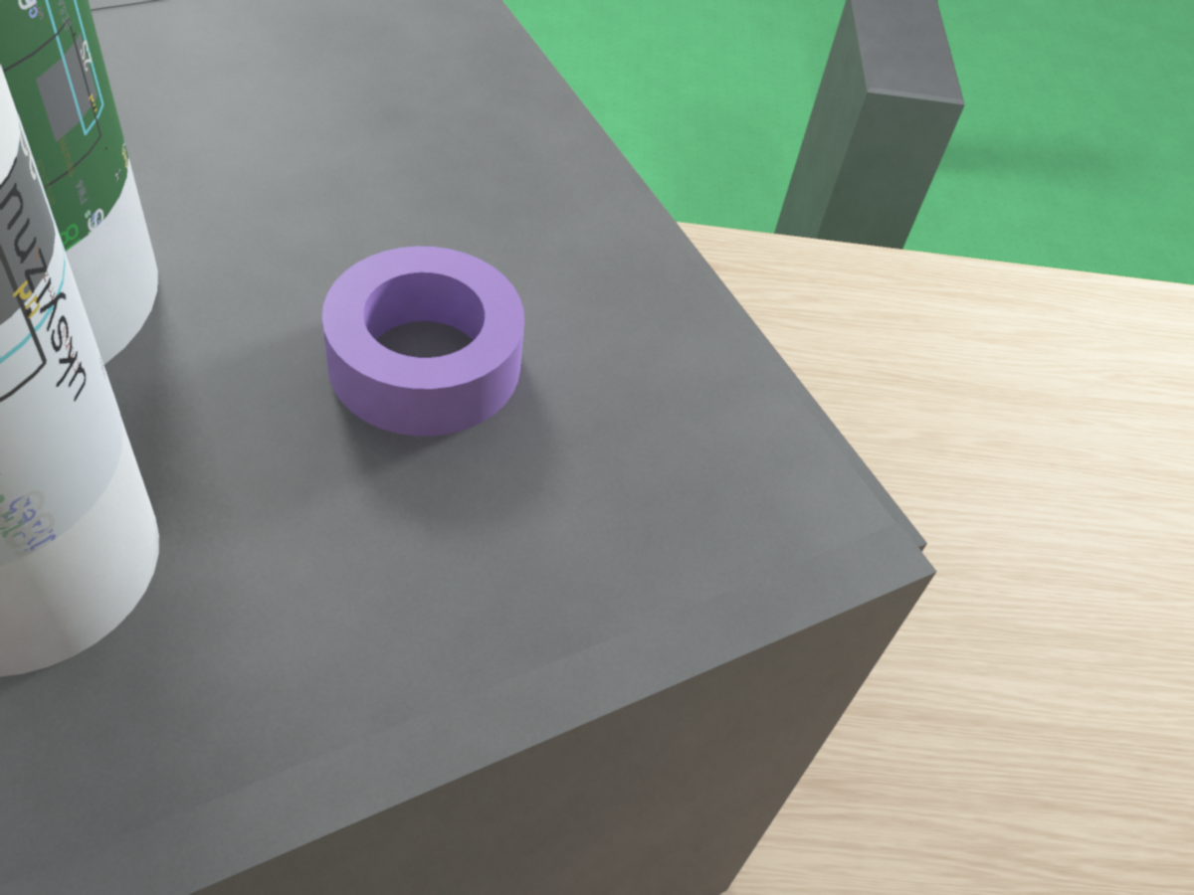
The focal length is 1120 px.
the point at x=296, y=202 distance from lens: 34.6 cm
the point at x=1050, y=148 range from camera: 230.1 cm
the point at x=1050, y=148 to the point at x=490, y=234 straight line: 224.9 cm
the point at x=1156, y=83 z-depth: 251.0 cm
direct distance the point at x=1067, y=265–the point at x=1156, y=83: 75.8 cm
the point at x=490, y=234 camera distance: 34.7 cm
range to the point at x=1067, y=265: 207.1 cm
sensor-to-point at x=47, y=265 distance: 18.8 cm
